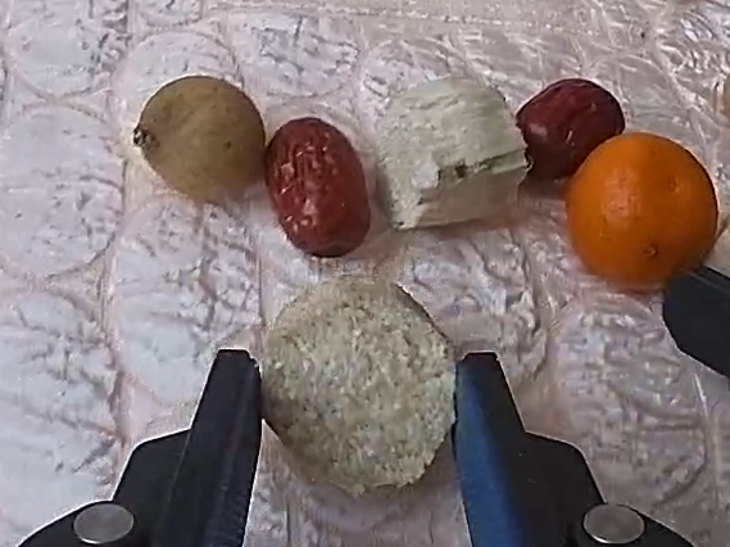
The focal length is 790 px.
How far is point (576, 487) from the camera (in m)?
0.089
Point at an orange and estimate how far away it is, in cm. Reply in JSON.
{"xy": [643, 206], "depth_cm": 14.6}
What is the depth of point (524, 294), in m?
0.157
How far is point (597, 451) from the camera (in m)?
0.139
